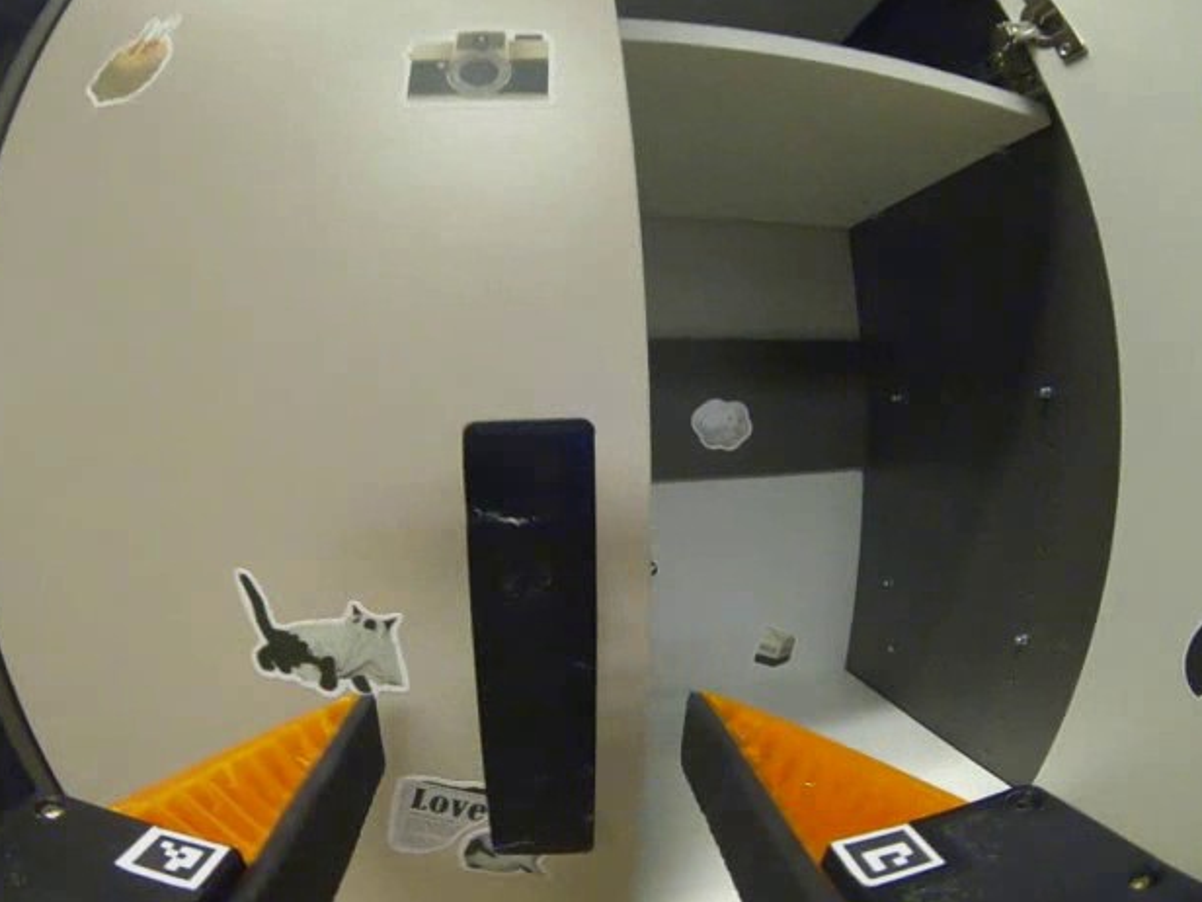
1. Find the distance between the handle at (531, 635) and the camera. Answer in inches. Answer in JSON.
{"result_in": 5.2}
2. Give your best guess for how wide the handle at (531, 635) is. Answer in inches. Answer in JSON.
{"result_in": 1.1}
